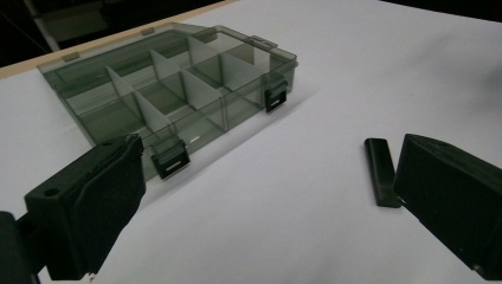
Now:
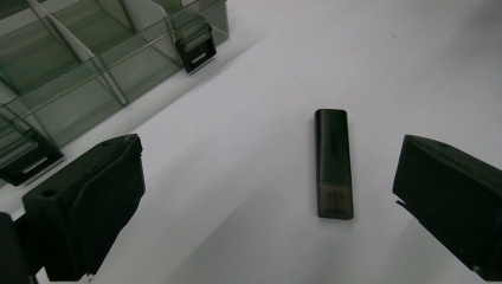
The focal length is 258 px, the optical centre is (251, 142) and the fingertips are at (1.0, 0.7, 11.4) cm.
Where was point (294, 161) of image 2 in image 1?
[354, 171]
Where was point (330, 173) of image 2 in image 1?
[382, 177]
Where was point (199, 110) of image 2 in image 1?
[279, 137]
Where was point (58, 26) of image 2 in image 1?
[188, 77]
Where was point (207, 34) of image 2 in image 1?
[284, 88]
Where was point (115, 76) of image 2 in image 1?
[228, 111]
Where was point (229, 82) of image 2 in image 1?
[297, 120]
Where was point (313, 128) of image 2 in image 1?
[364, 151]
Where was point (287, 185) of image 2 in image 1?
[351, 186]
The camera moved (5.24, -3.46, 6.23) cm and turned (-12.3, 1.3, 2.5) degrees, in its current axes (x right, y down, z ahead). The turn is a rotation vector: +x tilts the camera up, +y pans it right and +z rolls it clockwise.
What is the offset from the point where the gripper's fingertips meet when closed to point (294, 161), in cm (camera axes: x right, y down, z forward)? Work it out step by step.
In image 1: (354, 171)
Lens distortion: small
With the camera's turn undone = (354, 171) rotated by (12.3, -1.3, -2.5) degrees = (347, 111)
Shift in x = 347 - 294 = 53 px
Pixels from centre = 347 - 251 = 96 px
Depth = (focal length · move right - pixels from centre · move ahead) / shift = (258 · 5.24 - 96 · 6.23) / 53 = (1351.92 - 598.08) / 53 = 753.84 / 53 = 14.2 cm
Right of the camera = (x - centre x) · depth / focal length = (294 - 251) · 14.2 / 258 = 2.4 cm
Down from the camera = (y - centre y) · depth / focal length = (161 - 142) · 14.2 / 258 = 1.0 cm
From the fingertips = (right, down, depth) - fingertips = (2.4, 1.0, 14.2) - (1.0, 0.7, 11.4) = (1.4, 0.3, 2.8) cm
Would the fingertips close on that exact spot? no
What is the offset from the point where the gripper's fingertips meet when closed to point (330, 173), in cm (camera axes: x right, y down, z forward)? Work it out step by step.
In image 1: (382, 177)
Lens distortion: small
With the camera's turn undone = (382, 177) rotated by (12.3, -1.3, -2.5) degrees = (374, 116)
Shift in y = 116 - 173 = -57 px
Pixels from centre = 116 - 142 = -26 px
Depth = (focal length · move down - pixels from centre · move ahead) / shift = (258 · (-3.46) - (-26) · 6.23) / (-57) = (-892.68 - (-161.98)) / (-57) = -730.7 / (-57) = 12.8 cm
Right of the camera = (x - centre x) · depth / focal length = (330 - 251) · 12.8 / 258 = 3.9 cm
Down from the camera = (y - centre y) · depth / focal length = (173 - 142) · 12.8 / 258 = 1.5 cm
From the fingertips = (right, down, depth) - fingertips = (3.9, 1.5, 12.8) - (1.0, 0.7, 11.4) = (2.9, 0.8, 1.4) cm
Would the fingertips close on that exact spot? maybe
